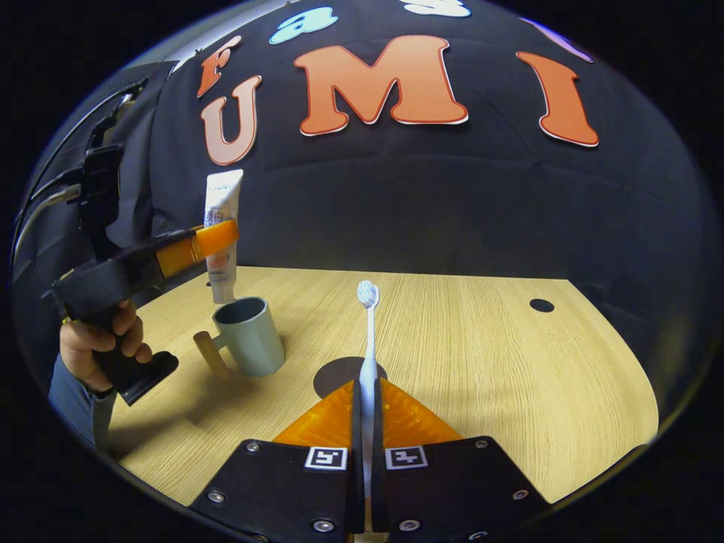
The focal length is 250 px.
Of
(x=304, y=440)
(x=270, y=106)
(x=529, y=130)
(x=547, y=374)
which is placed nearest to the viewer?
(x=304, y=440)

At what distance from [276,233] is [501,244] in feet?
1.863

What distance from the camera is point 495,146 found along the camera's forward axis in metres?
0.347

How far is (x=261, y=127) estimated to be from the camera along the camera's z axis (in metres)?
0.486

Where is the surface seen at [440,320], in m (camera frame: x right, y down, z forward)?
(0.125, 0.088, 0.364)

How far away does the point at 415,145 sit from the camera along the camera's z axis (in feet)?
1.332

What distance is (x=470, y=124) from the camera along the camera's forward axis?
0.340m

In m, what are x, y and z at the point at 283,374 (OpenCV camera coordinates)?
(-0.101, 0.148, 0.274)

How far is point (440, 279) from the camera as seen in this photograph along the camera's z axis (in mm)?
517

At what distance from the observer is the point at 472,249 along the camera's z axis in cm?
48.0

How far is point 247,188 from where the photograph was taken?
59.7cm

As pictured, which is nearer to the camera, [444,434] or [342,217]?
[444,434]

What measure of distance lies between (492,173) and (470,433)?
1.529 ft

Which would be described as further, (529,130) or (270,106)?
(270,106)

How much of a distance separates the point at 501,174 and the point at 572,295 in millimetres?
319

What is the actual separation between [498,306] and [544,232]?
0.215 meters

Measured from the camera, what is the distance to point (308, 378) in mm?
266

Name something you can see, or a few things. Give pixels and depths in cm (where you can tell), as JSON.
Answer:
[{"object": "tube", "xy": [224, 191]}, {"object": "slim white plastic brush", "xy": [369, 354]}, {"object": "dark round disc", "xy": [331, 377], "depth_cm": 26.6}]
